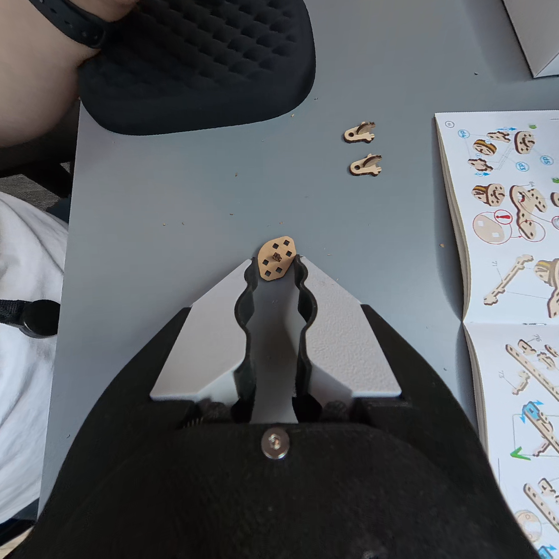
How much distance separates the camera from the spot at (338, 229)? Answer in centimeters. About 16.1 cm.
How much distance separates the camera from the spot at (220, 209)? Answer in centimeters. About 16.8 cm.
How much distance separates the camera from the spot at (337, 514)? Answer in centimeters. About 4.1 cm.
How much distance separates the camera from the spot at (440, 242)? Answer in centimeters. About 15.6 cm.
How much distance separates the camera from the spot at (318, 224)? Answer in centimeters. About 16.2 cm.
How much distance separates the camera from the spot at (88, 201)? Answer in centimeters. About 17.5 cm.
